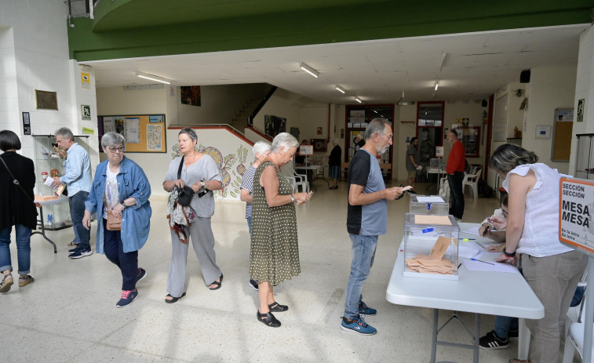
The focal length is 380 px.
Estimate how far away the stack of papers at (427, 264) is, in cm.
210.0
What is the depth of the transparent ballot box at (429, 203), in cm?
290.4
